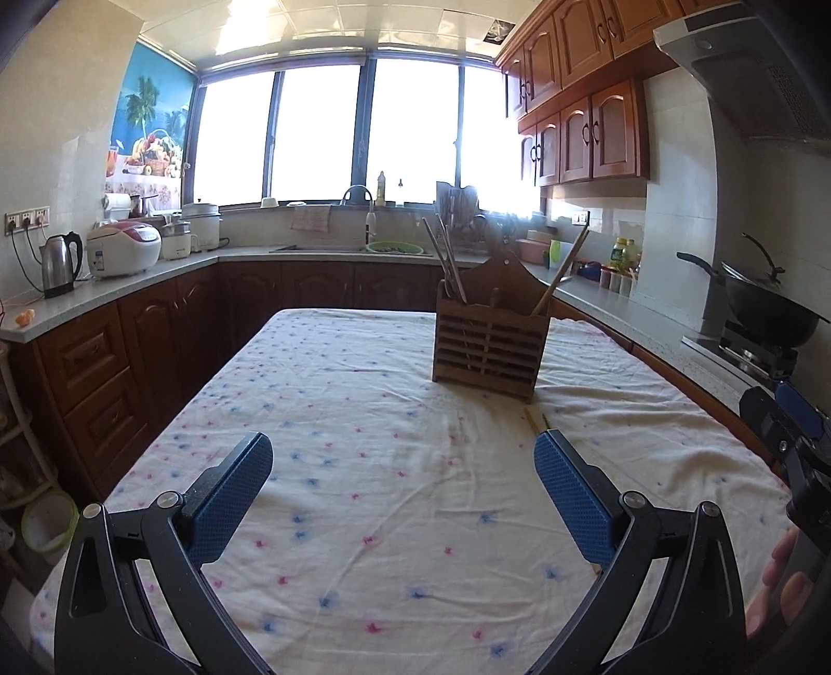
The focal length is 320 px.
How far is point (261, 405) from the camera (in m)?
0.34
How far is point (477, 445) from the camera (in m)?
0.31
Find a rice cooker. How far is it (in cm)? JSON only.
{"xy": [203, 216], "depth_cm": 152.7}
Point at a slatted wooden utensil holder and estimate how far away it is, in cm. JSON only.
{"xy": [488, 345], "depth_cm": 39.5}
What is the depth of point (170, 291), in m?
1.03
